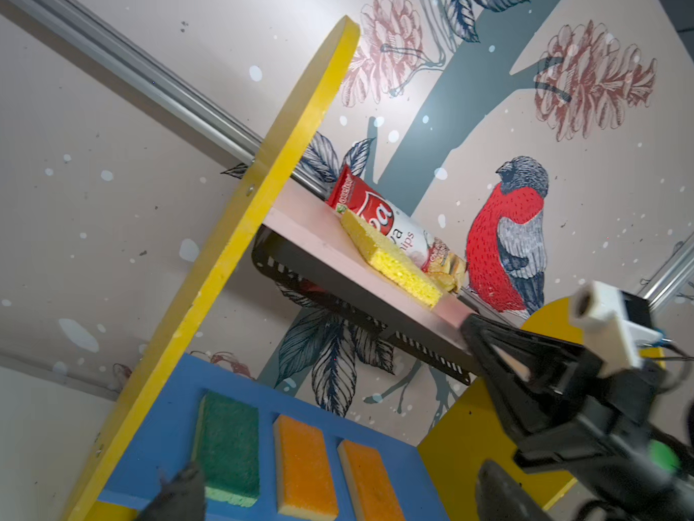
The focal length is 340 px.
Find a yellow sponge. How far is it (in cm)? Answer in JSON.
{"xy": [379, 250], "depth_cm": 27.1}
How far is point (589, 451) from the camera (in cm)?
19.1
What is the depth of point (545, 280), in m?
0.70
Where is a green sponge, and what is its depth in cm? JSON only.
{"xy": [226, 435], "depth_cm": 38.1}
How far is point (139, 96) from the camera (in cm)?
42.4
